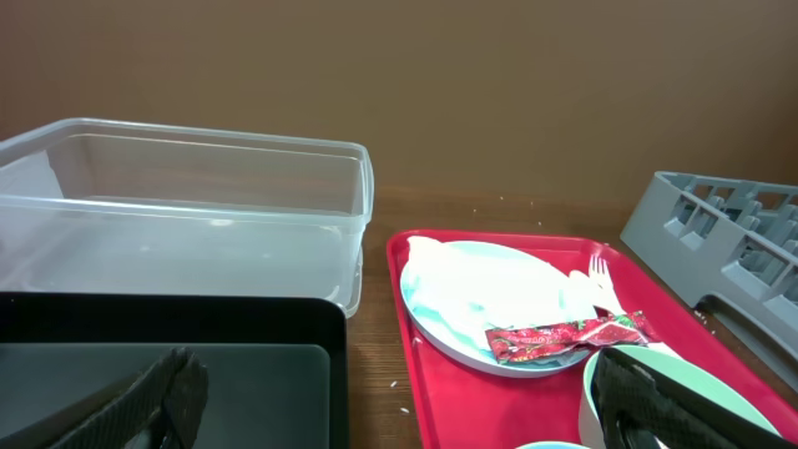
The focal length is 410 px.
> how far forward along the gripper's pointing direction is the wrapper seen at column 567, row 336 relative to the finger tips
19.2 centimeters.
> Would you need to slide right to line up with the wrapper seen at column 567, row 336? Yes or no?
Yes.
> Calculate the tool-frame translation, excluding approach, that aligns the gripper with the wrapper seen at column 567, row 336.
Right: 14.1 centimeters and down: 15.9 centimeters.
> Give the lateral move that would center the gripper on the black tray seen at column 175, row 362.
Left: 4.6 centimeters.
